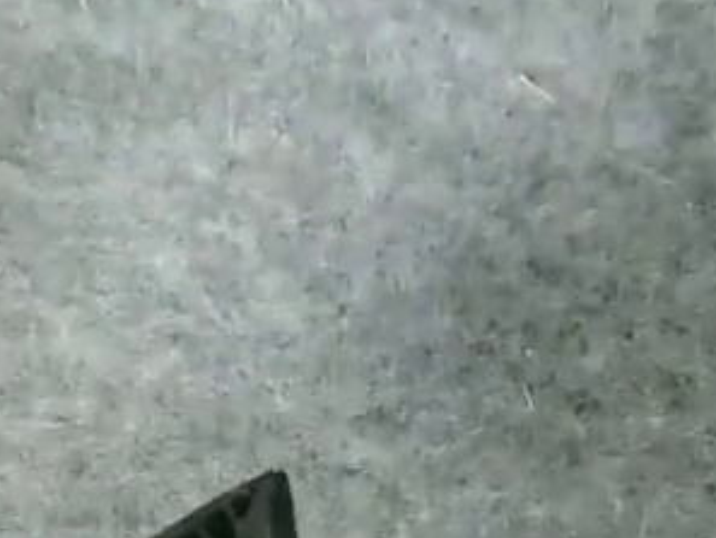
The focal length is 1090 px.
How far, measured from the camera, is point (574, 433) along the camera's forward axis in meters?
0.181

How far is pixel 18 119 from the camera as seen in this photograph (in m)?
0.172

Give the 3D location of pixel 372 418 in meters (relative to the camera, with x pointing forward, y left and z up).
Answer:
(0.178, -0.002, -0.025)

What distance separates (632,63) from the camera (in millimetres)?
180

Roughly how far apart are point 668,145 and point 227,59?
0.073 metres

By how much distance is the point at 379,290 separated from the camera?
17.8 cm

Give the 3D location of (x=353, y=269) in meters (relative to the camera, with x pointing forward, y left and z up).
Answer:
(0.177, 0.001, 0.000)

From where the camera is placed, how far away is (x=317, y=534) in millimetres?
178

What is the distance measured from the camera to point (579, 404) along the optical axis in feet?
0.594

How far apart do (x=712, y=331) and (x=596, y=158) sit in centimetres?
3.5

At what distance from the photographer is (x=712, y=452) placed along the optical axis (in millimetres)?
184

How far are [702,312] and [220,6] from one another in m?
0.093

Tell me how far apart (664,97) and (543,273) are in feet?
0.114

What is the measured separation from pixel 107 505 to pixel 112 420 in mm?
14

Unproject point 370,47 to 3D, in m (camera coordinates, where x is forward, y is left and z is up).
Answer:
(0.176, -0.002, 0.035)

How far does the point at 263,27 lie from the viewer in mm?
174

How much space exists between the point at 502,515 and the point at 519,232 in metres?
0.047

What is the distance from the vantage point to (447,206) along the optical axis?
178mm
